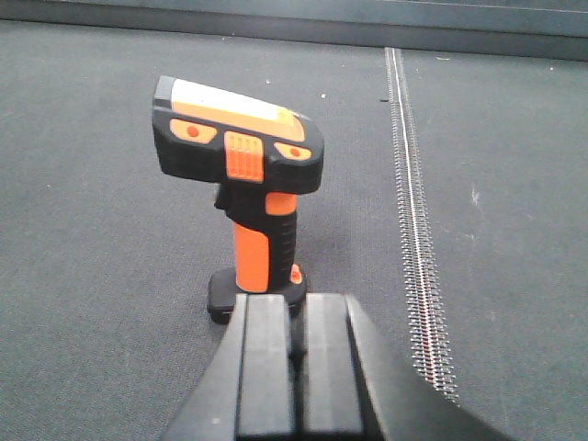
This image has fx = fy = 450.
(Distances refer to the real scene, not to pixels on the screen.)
point-to-point distance pixel (335, 388)–pixel (128, 379):
27.5 cm
deeper of the scanner at (241, 197) and pixel (477, 254):
pixel (477, 254)
estimated depth of pixel (401, 282):
38.8 cm
pixel (335, 388) observed depth:
8.2 cm
the scanner at (241, 197) → pixel (401, 282) length:
17.8 cm
